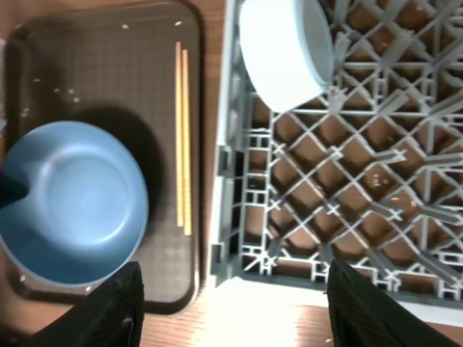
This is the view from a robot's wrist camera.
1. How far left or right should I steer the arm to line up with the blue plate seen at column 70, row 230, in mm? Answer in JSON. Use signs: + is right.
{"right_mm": -233}
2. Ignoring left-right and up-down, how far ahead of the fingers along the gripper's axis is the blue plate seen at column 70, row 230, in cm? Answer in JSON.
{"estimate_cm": 28.5}
